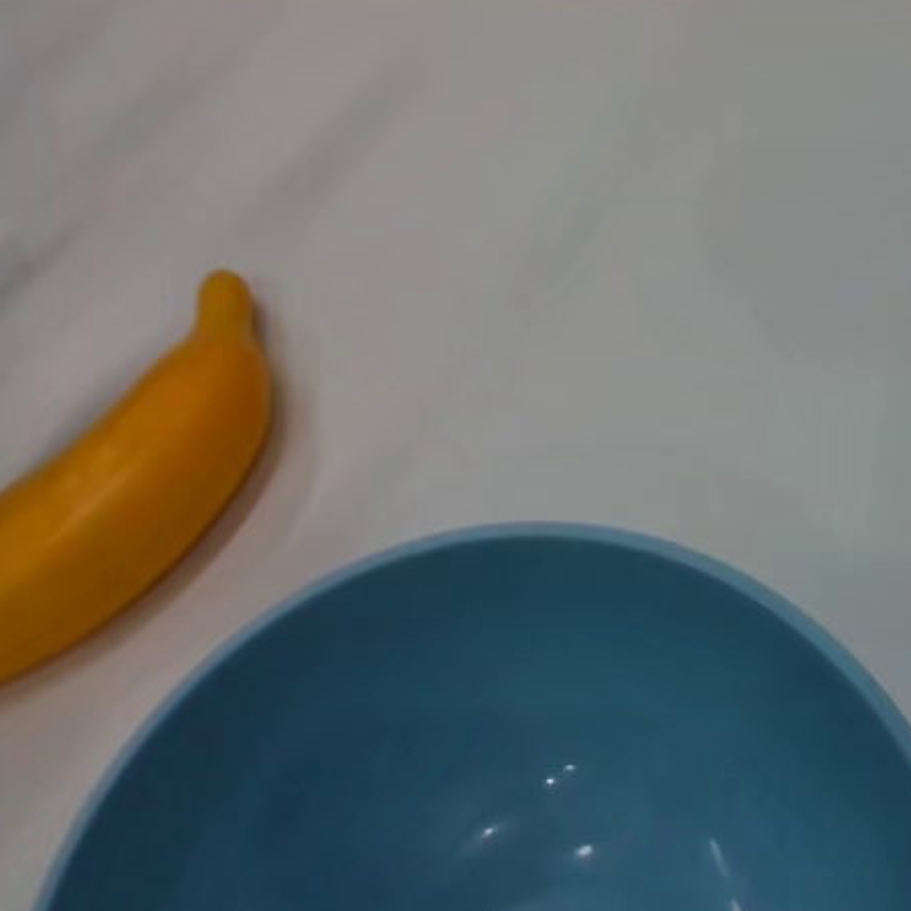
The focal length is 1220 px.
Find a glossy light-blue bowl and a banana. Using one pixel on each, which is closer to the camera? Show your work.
Glossy light-blue bowl: at (537, 729), depth ≈ 24.2 cm
Banana: at (81, 535), depth ≈ 29.5 cm
Depths: 24.2 < 29.5
Answer: glossy light-blue bowl
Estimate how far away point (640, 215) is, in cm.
34.6
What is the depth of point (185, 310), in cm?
37.2
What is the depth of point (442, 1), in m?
0.43
